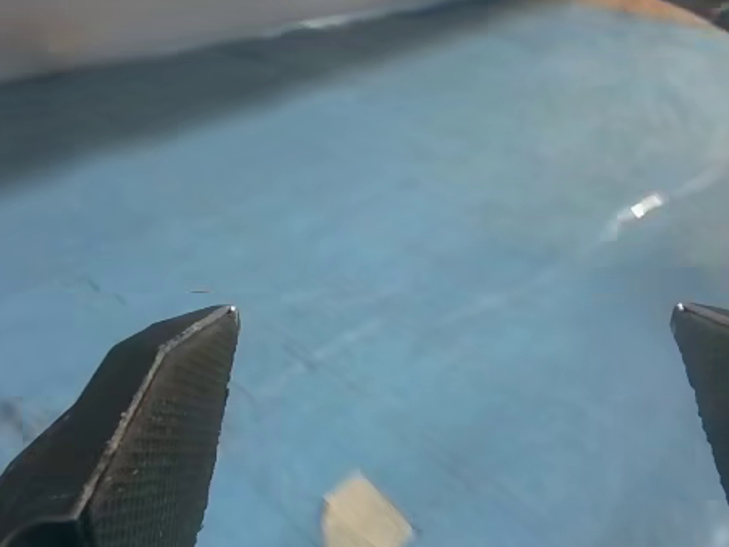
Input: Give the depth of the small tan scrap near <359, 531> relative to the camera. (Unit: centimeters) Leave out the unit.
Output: 17.4
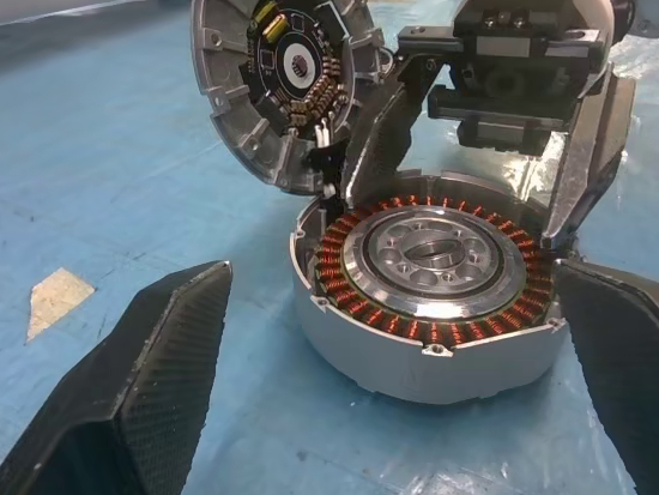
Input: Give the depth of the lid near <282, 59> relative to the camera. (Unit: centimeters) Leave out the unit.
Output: 15.7
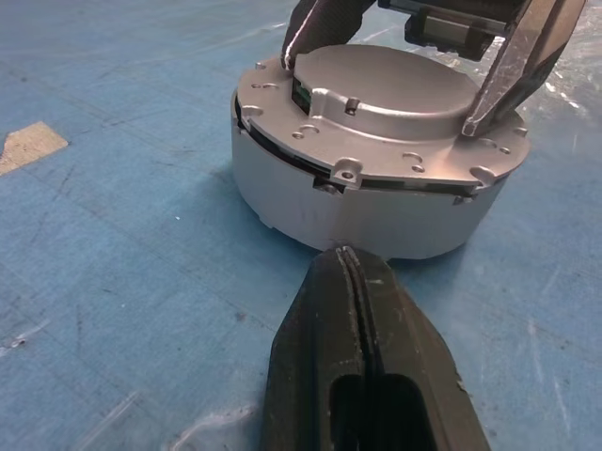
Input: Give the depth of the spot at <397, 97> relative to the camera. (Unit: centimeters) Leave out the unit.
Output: 10.2
